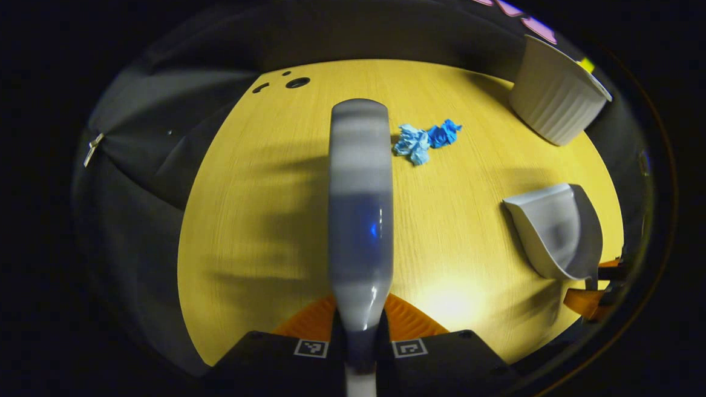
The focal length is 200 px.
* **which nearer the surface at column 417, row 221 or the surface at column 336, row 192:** The surface at column 336, row 192.
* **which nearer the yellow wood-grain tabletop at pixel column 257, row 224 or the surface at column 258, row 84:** The yellow wood-grain tabletop at pixel column 257, row 224.
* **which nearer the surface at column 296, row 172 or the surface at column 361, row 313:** The surface at column 361, row 313.
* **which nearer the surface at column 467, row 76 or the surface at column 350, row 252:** The surface at column 350, row 252.
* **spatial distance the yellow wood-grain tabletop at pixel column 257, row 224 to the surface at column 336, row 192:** 14.4 cm.
